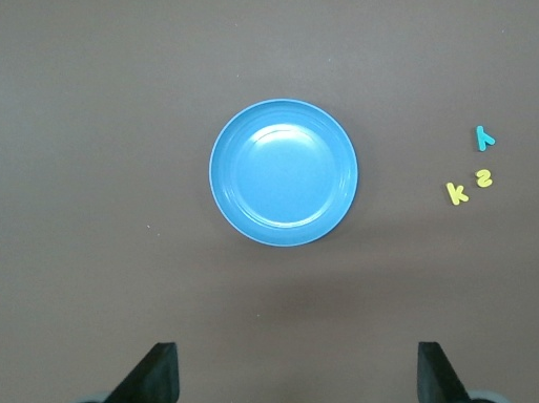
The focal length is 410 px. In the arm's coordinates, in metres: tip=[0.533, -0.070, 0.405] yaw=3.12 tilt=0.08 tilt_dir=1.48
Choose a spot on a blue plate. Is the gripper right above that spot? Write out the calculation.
Blue plate: at (283, 161)
Where the gripper would land: (319, 193)
Offset right in the picture ≈ -0.048 m
Offset up in the picture ≈ 0.046 m
Picture right, in the arm's axes = (cos(yaw), sin(yaw)) = (cos(3.12), sin(3.12)) = (-1.000, 0.022)
Picture up, in the arm's axes = (-sin(yaw), cos(yaw)) = (-0.022, -1.000)
Move = offset right * picture right + offset up * picture up = -0.048 * (-1.000, 0.022) + 0.046 * (-0.022, -1.000) = (0.047, -0.047) m
New position = tip + move = (0.533, -0.070) + (0.047, -0.047) = (0.580, -0.117) m
Distance to move = sqrt(0.047^2 + (-0.047)^2) = 0.066 m
Lined up (within 0.02 m)? 0.066 >= 0.02, so no
